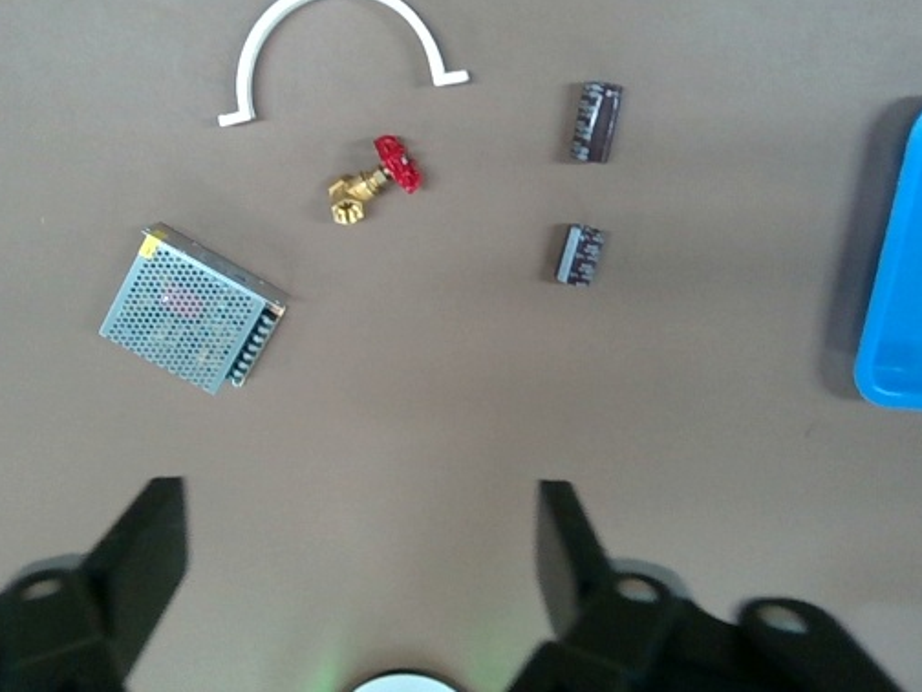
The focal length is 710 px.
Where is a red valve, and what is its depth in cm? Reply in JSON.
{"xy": [397, 165], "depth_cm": 54.8}
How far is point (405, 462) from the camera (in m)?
0.66
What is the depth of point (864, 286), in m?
0.61
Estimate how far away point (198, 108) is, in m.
0.58
